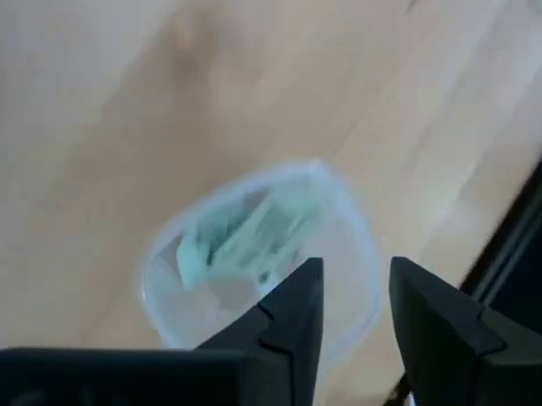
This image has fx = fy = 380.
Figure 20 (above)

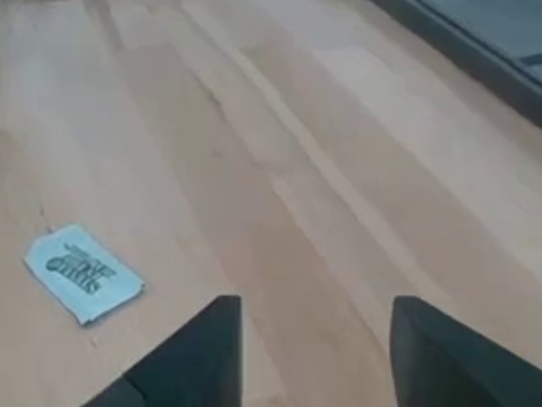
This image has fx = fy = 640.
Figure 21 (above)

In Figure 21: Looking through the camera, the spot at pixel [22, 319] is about 0.28m away.
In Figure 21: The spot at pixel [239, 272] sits 0.31m from the camera.
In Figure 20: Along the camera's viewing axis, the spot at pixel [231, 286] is 0.20m out.
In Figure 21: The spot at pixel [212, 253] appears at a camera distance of 0.32m.
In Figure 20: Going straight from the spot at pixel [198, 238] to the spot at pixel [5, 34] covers 0.11m.
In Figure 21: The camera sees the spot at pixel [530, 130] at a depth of 0.43m.
